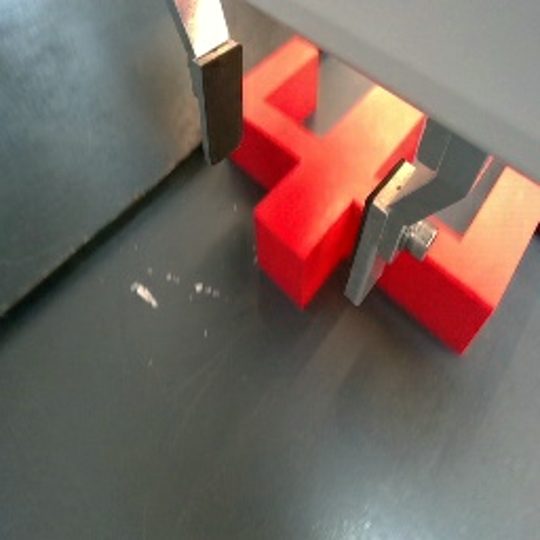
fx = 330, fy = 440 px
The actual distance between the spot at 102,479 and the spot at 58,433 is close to 27 mm.
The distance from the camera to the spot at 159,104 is 193 mm.
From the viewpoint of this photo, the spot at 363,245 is 114 mm away.
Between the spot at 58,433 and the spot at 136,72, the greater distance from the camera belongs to the spot at 136,72.
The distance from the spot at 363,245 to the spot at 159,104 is 141 mm.
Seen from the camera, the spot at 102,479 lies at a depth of 129 mm.
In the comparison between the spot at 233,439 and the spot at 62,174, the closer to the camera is the spot at 233,439.
